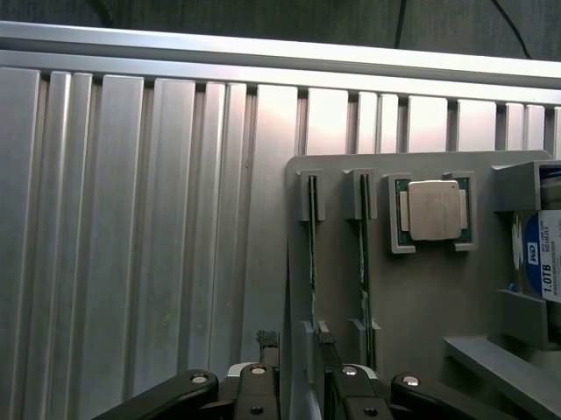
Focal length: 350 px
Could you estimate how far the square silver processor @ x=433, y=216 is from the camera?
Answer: 25 cm
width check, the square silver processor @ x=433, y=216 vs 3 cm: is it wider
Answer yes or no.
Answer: yes
